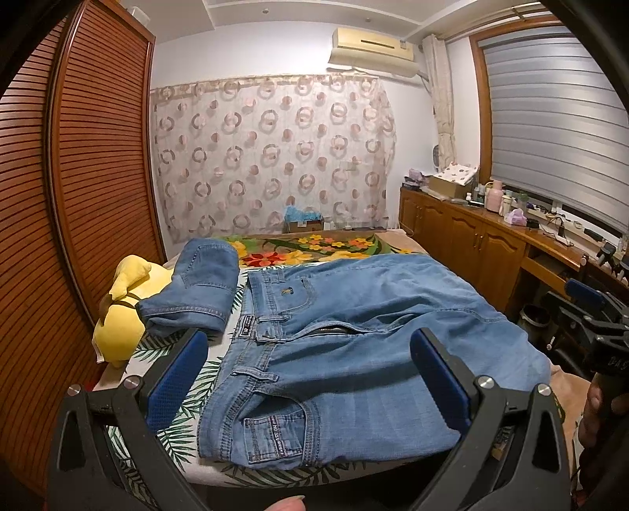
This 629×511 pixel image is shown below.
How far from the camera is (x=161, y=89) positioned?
4.760 feet

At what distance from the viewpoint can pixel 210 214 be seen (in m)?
2.039

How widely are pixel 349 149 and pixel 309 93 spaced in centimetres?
62.3

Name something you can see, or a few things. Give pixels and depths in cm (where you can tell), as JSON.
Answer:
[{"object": "wooden cabinet", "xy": [471, 244], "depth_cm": 134.8}, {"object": "yellow plush toy", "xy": [121, 314], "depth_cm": 45.8}, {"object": "slatted wooden wardrobe", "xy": [79, 196]}]

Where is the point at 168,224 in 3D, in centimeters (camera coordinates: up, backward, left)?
(36.7, -199.6, 132.7)

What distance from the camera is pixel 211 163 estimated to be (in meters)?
1.856

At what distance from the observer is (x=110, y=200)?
2.301ft

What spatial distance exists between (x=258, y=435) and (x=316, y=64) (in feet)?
7.911

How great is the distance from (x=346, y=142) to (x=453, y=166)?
0.984 m

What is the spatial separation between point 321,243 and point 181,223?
1447 millimetres

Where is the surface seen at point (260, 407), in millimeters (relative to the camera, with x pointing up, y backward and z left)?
(-151, -219, 52)

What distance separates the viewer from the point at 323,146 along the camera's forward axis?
6.393 feet

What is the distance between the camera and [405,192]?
2.117 metres

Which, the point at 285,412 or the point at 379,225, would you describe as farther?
the point at 379,225

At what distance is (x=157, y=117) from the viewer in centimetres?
156.3

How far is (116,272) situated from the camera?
570mm

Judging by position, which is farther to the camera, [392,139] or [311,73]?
[392,139]

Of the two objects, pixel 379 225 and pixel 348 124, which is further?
pixel 379 225
